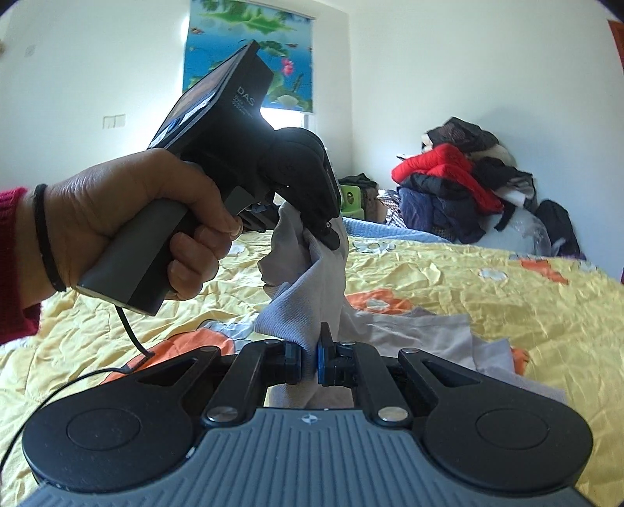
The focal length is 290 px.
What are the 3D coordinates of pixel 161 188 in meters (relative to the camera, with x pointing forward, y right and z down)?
(0.142, -0.080, -0.040)

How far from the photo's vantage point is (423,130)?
7.254 ft

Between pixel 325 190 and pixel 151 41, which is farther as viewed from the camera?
pixel 151 41

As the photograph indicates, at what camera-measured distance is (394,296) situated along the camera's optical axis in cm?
43.9

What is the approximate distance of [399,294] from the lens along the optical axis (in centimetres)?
44.7

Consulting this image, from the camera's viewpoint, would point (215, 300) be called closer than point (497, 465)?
No

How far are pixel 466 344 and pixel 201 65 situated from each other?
8.461 ft

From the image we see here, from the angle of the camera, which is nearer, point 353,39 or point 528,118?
point 528,118

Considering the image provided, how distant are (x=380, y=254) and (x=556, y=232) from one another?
150.9cm

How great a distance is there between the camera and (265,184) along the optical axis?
0.686 feet

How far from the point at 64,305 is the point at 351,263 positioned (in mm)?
576

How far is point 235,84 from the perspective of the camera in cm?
16.0

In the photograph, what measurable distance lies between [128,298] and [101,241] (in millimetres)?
39

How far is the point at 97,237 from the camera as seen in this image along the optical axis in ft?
0.42

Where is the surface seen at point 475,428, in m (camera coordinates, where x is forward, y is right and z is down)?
(0.046, 0.036, 0.035)

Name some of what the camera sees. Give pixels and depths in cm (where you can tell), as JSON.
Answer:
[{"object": "small pale grey garment", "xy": [312, 280]}, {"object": "cloth", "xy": [429, 335], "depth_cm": 31.8}]

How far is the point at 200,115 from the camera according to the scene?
0.15 meters

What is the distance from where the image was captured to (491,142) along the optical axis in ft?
5.01
